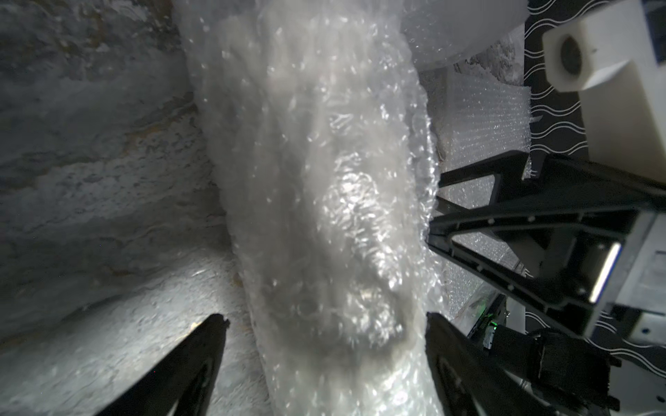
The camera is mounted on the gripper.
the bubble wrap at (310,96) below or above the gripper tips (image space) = above
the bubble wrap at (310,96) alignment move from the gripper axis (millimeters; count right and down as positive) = (-6, -82)
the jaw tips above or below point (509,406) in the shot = above
